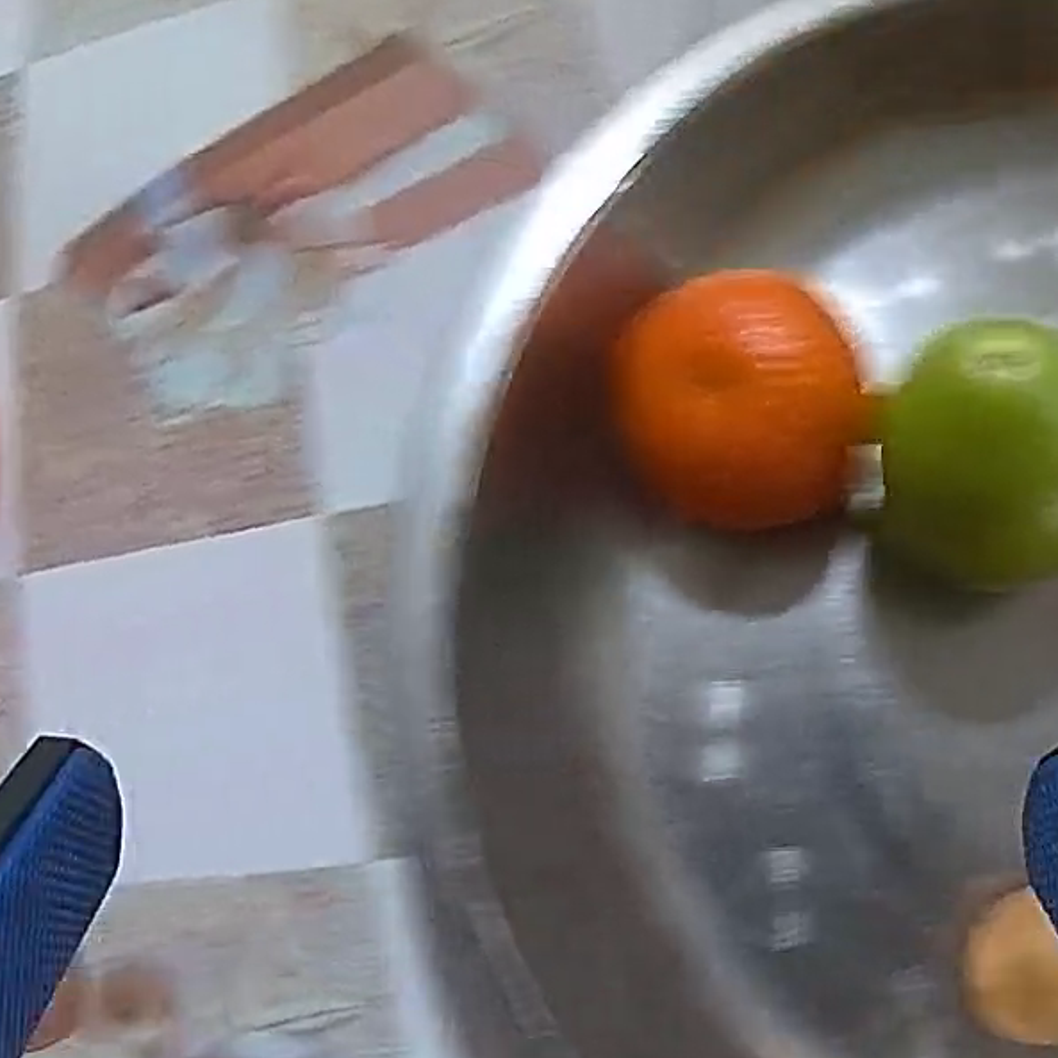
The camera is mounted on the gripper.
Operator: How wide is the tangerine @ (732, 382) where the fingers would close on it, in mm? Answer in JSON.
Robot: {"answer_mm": 36}
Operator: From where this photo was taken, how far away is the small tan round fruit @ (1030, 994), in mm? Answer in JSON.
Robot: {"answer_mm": 133}
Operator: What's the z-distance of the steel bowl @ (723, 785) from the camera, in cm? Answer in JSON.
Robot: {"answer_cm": 16.6}
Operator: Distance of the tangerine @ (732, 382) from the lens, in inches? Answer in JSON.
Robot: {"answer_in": 6.0}
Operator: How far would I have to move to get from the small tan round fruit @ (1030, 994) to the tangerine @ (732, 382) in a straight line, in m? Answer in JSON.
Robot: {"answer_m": 0.100}
